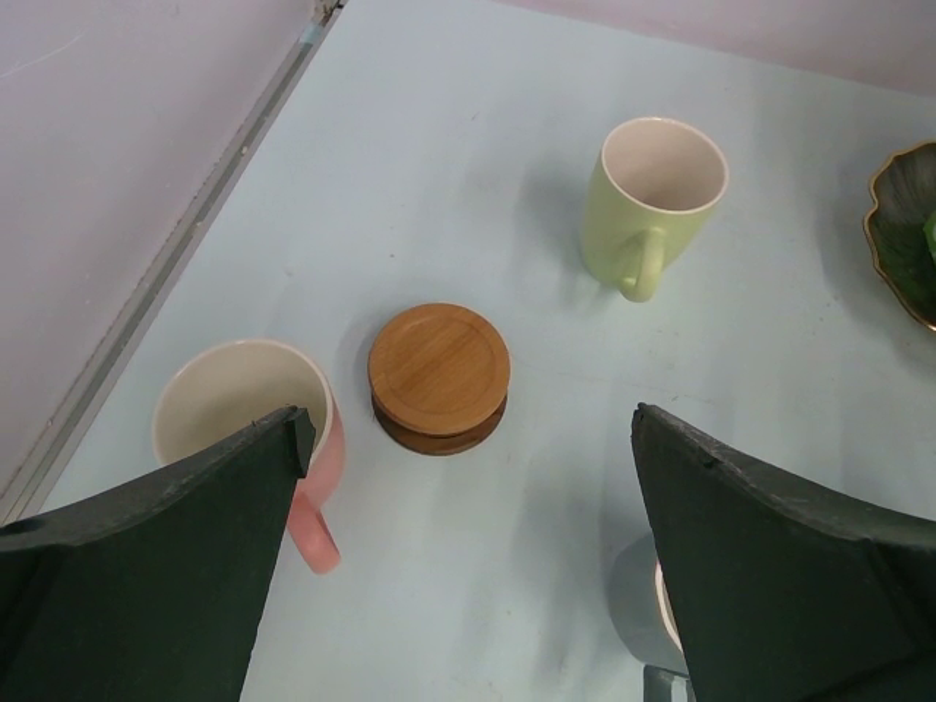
the move from the yellow-green mug at pixel 658,186 to the pink mug at pixel 239,380 in camera left/right, up/down, forward/back? (in mm)
Left: 253mm, then down: 132mm, then back: 103mm
Is the yellow-green mug at pixel 658,186 narrower than 100mm or not?
Yes
